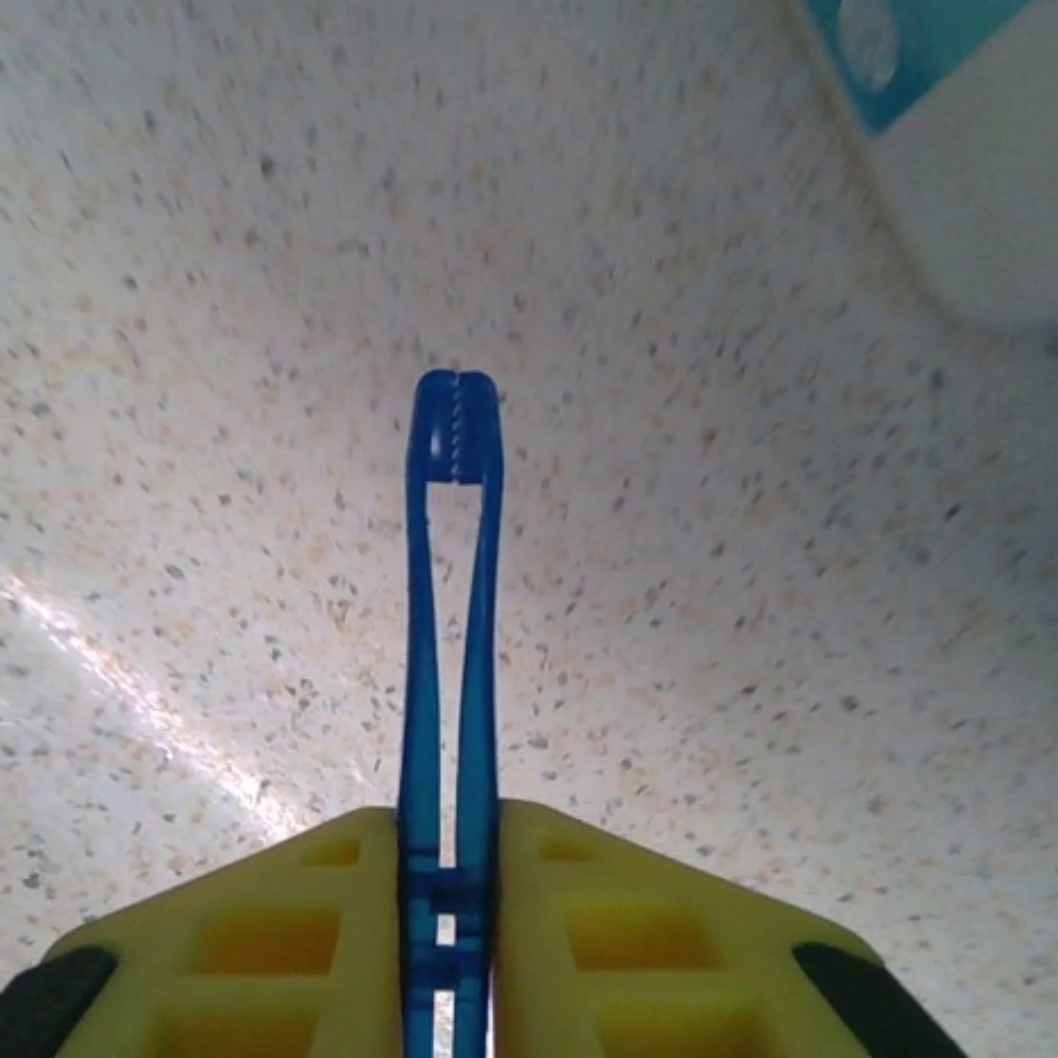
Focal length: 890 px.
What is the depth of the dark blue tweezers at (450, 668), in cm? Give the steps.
Real size: about 6.0 cm
Endpoints: (446, 991), (454, 374)
Size in the image = sqrt((454 - 446)^2 + (991 - 374)^2) = 617 px
Depth = focal length * real size / size in the image = 890 * 6.0 / 617 = 8.7 cm
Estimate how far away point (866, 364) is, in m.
0.195
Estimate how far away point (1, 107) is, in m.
0.197
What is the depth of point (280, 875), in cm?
7.4
